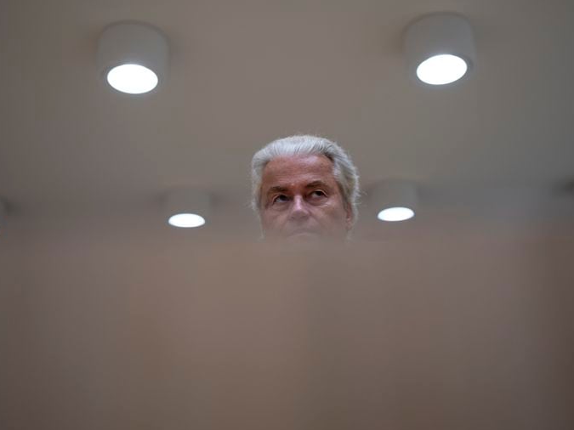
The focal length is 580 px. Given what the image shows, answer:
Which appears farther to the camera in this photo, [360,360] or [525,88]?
[525,88]

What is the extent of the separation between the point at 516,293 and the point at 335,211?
1066 millimetres

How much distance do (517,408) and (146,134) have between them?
103 inches

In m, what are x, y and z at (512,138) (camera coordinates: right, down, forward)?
(1.13, -0.39, 2.88)

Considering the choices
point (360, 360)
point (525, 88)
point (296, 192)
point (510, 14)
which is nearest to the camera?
point (360, 360)

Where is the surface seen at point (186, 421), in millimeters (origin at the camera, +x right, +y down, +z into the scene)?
(-62, 127, 357)

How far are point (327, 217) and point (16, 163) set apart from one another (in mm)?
2242

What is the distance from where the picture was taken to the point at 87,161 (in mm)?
3010

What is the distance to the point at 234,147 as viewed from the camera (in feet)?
9.54

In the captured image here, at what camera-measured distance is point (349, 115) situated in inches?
105

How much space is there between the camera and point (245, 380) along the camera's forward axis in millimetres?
354

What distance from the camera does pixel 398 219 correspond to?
3323mm

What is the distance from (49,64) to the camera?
2241 mm

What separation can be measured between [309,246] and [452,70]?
6.28ft

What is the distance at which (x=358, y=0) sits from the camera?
194cm

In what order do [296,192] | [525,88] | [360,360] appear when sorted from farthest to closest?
[525,88], [296,192], [360,360]

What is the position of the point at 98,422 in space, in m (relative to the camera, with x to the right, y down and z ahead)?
(-0.11, 0.13, 0.35)

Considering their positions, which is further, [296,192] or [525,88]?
[525,88]

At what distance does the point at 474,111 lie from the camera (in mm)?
2657

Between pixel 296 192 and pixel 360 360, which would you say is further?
pixel 296 192

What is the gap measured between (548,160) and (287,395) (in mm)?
3108

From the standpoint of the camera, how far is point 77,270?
38 centimetres

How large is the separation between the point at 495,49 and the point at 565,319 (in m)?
2.09
